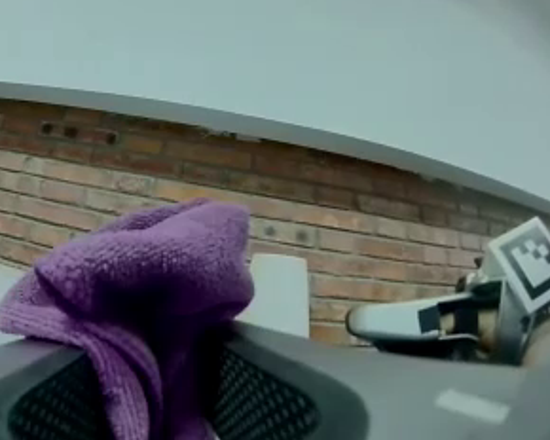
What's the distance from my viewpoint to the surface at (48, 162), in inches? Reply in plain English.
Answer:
The surface at (48, 162) lies at roughly 22 in from the camera.
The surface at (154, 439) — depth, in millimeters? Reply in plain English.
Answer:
Along the camera's viewing axis, the surface at (154, 439) is 93 mm out.
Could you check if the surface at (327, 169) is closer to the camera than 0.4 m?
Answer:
no
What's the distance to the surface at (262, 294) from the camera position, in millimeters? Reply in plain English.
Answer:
Seen from the camera, the surface at (262, 294) lies at a depth of 576 mm.
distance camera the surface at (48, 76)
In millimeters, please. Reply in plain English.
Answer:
The z-distance from the camera to the surface at (48, 76) is 474 mm.
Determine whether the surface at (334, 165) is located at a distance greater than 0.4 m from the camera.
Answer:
yes
